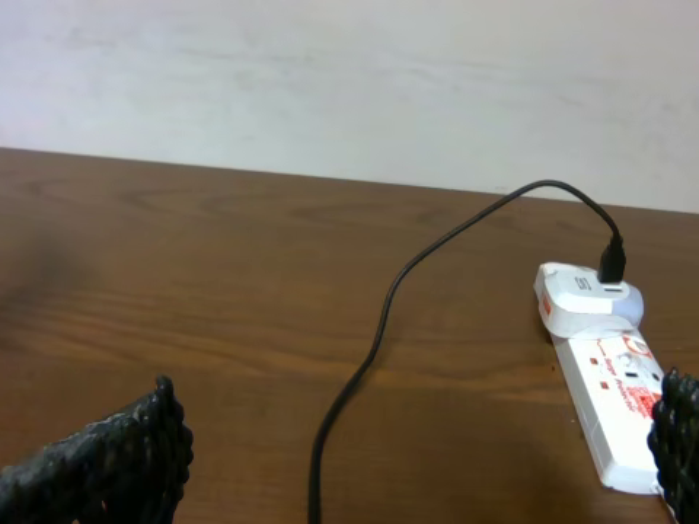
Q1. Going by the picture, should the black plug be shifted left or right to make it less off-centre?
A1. left

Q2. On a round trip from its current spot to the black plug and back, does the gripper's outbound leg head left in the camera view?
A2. no

